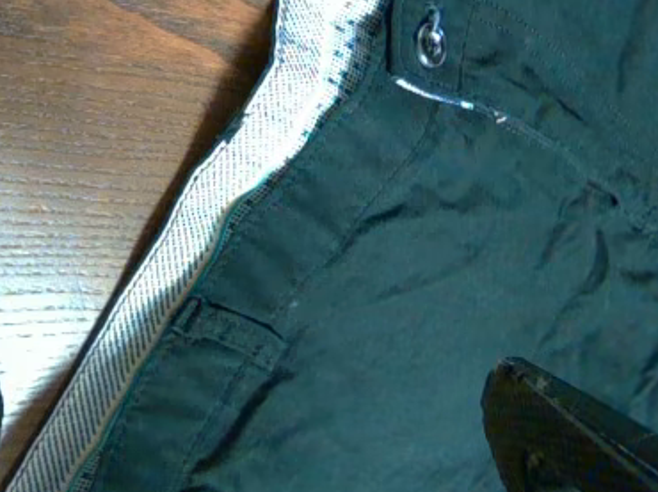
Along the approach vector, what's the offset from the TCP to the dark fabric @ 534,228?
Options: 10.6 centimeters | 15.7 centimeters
15.7 centimeters
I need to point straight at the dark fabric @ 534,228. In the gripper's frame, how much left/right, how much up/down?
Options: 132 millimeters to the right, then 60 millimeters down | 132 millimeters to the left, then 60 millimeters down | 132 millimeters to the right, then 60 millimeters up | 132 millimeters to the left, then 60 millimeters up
132 millimeters to the right, then 60 millimeters down
